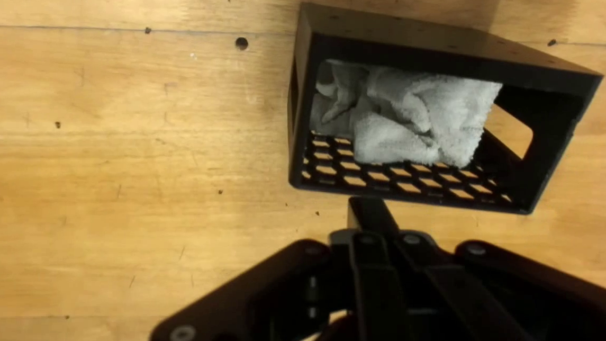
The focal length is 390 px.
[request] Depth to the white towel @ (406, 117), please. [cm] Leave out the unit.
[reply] 23.3
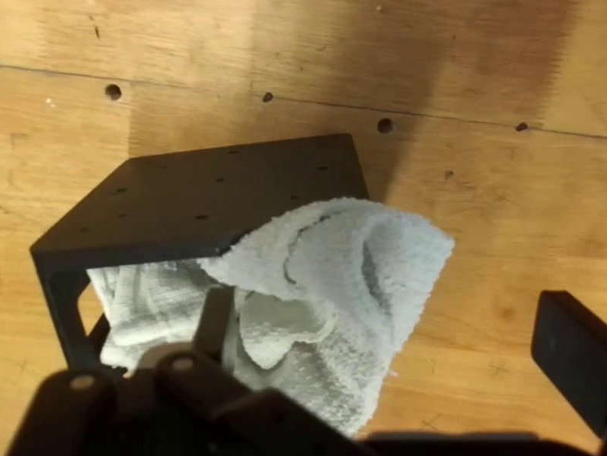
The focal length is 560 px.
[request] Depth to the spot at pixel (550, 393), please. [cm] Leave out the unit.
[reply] 40.0
